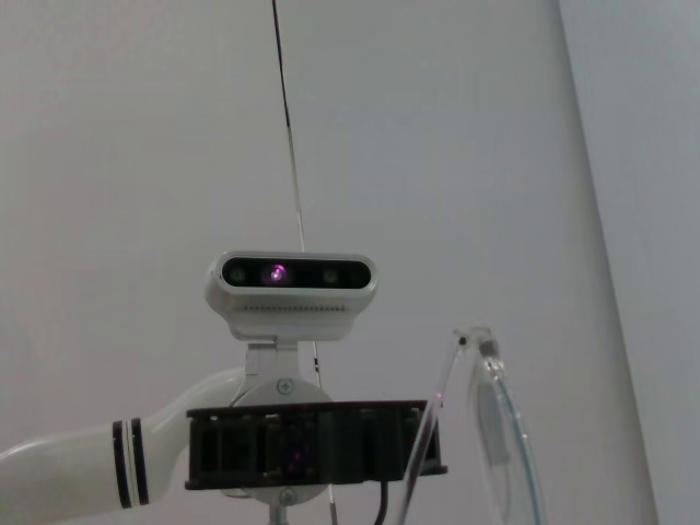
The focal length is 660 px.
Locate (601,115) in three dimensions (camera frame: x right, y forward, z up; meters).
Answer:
(0.287, 0.786, 0.175)

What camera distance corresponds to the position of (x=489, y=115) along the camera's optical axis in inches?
32.37

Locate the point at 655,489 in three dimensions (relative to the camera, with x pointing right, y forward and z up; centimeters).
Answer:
(34.8, 78.1, -26.3)

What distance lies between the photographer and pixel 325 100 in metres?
0.798

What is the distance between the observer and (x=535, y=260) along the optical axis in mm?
826

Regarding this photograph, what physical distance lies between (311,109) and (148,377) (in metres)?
0.369

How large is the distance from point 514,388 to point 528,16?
460 mm

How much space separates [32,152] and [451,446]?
0.591m

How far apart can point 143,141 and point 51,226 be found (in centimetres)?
14.3

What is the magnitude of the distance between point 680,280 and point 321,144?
0.423 metres

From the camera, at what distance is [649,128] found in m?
0.701

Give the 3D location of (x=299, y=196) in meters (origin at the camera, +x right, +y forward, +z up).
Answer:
(-0.070, 0.795, 0.082)

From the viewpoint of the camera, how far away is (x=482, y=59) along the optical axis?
819 millimetres

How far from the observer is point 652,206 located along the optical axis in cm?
71.2

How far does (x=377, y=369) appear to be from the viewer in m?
0.799

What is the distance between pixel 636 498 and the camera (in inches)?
31.91

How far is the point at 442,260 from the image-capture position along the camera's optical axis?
812 millimetres

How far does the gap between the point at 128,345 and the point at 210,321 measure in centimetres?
9.6
